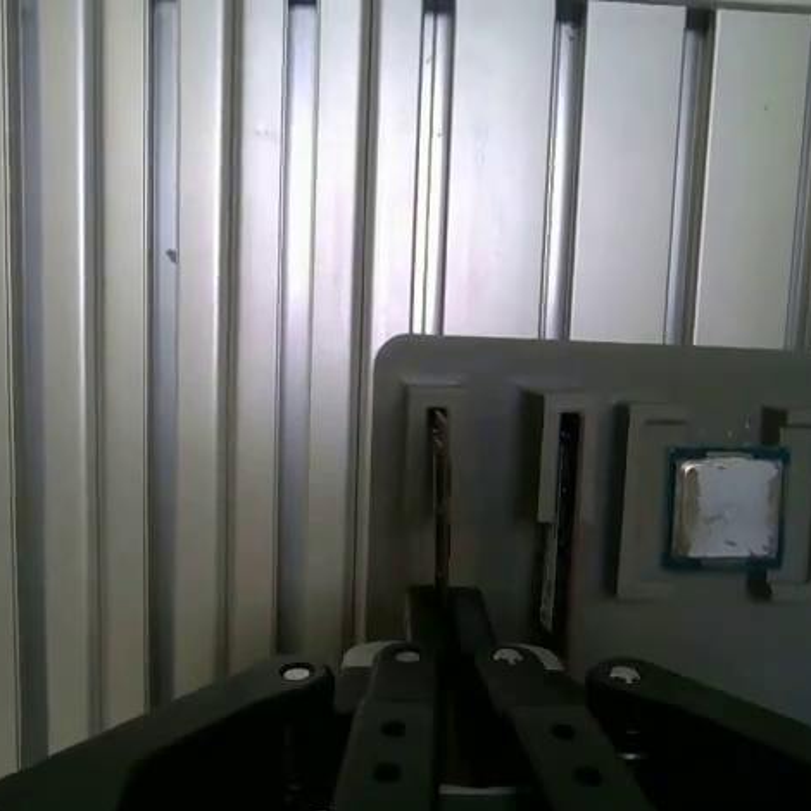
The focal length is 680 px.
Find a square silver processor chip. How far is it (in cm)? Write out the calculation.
Position in the image: (727, 509)
Edge pixels: (725, 563), (729, 453)
Apparent span = √((729 − 725)² + (563 − 453)²) = 110 px
Actual span ≈ 3.3 cm
Depth = focal length × actual span ÷ apparent span = 680 × 3.3 ÷ 110 = 20.4 cm
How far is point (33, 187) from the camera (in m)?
0.198
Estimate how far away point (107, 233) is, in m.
0.199
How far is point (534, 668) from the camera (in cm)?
11.1
